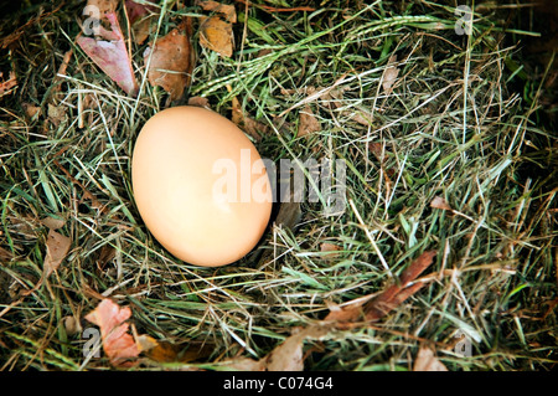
How far do you reckon the fallen leaf at pixel (382, 298) is from pixel (77, 193) in centimeters? No need to be exact. -> A string stretched from the fallen leaf at pixel (382, 298) to pixel (77, 193) would measure 12 centimetres.
what depth is the fallen leaf at pixel (382, 298) at
Measure in centimeters. No need to be exact. -> In camera coordinates, the fallen leaf at pixel (382, 298) has a depth of 21 centimetres.
how much further back is pixel (222, 88) compared to the egg at pixel (200, 186)
Measure in centimeters. No need to be exact. -> Compared with the egg at pixel (200, 186), pixel (222, 88) is farther from the lens by 4 centimetres.
